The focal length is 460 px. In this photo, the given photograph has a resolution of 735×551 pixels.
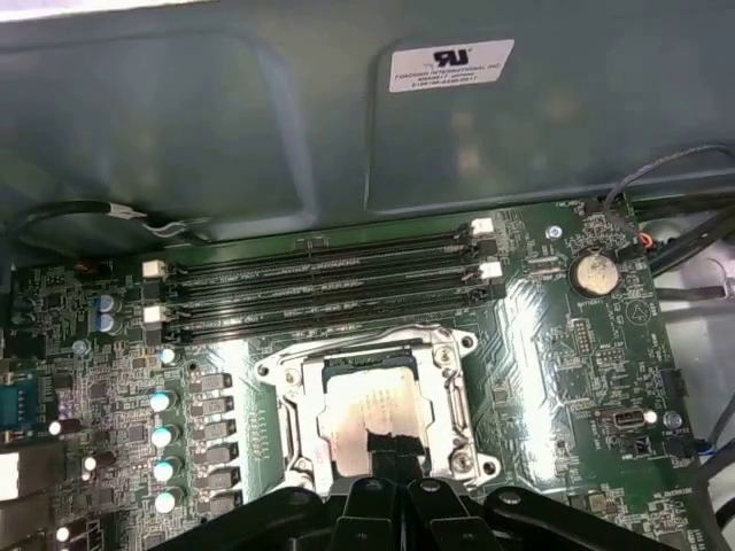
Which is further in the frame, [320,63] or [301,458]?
[301,458]

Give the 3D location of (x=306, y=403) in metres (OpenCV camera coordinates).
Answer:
(-0.026, 0.054, 0.201)

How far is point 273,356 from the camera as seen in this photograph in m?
0.208

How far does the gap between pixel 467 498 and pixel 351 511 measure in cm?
3.0

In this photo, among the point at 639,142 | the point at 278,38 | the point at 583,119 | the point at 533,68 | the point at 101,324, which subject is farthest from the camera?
the point at 101,324

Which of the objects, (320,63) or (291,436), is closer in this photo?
(320,63)

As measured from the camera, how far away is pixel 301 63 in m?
0.108

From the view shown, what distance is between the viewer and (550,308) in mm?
218

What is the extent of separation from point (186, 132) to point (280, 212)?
7.6 centimetres

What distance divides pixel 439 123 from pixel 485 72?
25 mm

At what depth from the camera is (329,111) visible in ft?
0.425

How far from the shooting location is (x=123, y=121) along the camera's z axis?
0.407ft

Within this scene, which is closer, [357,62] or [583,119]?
[357,62]

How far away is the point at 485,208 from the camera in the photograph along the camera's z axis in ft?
0.738

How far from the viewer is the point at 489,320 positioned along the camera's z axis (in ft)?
0.709

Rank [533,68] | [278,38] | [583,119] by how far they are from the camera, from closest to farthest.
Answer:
[278,38], [533,68], [583,119]

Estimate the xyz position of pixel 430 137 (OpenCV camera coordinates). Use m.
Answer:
(0.022, -0.049, 0.152)

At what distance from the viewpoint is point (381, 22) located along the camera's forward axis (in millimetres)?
98

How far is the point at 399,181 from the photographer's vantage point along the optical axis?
18.5 cm

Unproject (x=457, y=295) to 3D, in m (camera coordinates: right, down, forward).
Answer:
(0.043, 0.006, 0.214)

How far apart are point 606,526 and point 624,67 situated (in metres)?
0.116

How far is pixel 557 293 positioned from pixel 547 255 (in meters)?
0.019

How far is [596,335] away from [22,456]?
9.84 inches
